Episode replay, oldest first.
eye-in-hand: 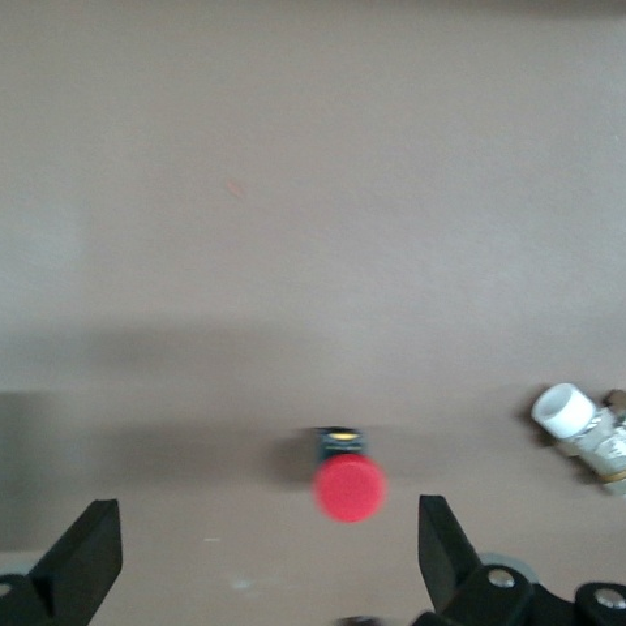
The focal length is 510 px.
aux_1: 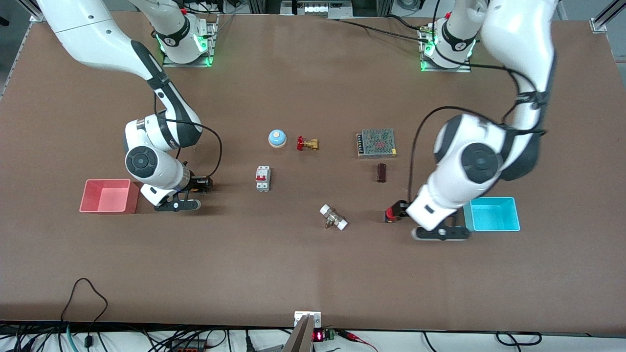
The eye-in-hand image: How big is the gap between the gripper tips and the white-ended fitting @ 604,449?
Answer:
0.285 metres
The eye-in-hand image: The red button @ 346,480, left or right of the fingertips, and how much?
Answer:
Right: 0.035 metres
